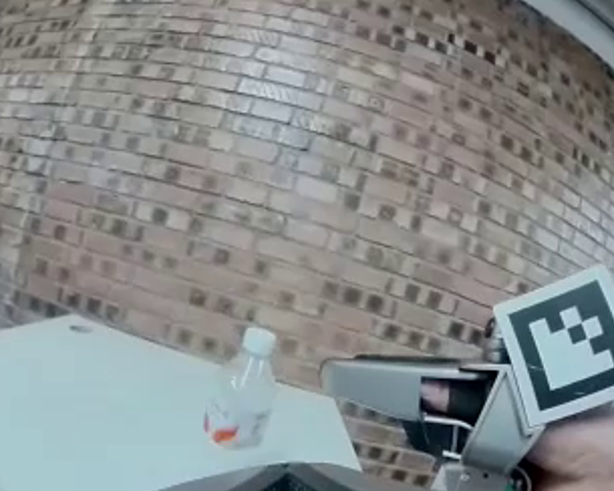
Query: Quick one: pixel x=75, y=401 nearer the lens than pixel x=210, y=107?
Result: Yep
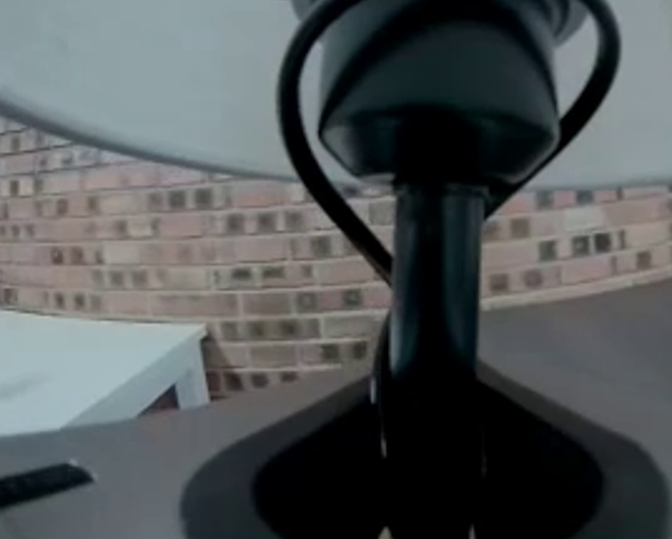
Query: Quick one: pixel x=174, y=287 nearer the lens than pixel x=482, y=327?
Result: Nope
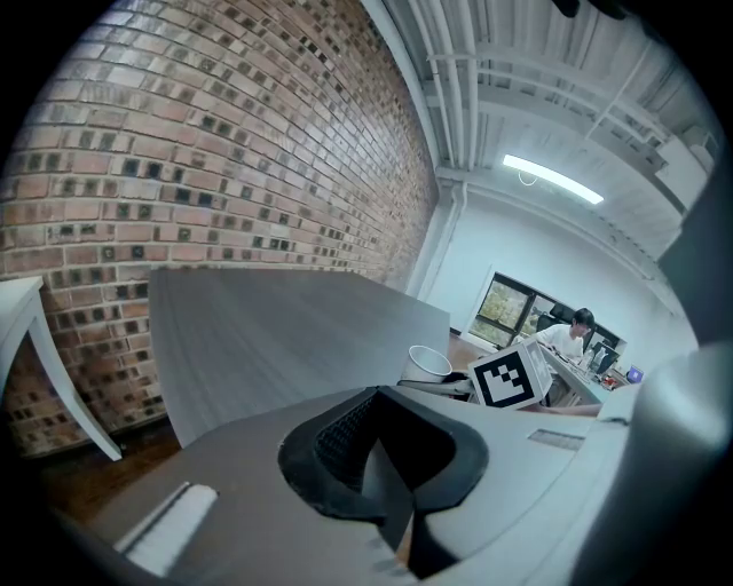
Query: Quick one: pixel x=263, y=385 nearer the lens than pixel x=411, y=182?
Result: Yep
